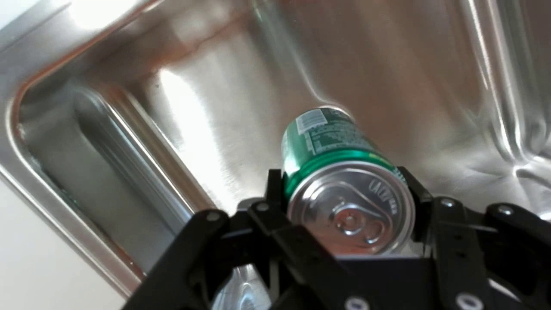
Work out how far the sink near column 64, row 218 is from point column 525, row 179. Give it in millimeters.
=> 443 millimeters
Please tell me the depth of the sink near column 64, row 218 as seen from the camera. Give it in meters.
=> 0.265 meters
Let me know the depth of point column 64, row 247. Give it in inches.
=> 11.3 inches
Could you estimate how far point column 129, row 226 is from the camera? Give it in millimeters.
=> 304 millimeters
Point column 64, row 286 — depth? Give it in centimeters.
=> 31.7 centimeters
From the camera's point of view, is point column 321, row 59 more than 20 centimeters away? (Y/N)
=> Y
